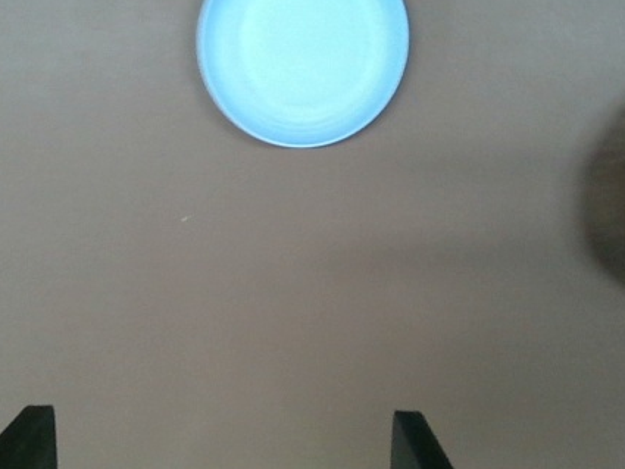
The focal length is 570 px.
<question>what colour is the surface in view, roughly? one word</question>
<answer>Grey</answer>
<question>Give the depth of the blue plate @ (303, 38) relative to the camera. No need to be exact.</question>
<answer>56 cm</answer>
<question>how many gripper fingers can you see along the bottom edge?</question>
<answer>There are two gripper fingers visible.</answer>
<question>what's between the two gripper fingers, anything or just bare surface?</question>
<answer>just bare surface</answer>
<question>depth of the spot at pixel (377, 122)
No need to be exact.</question>
<answer>59 cm</answer>
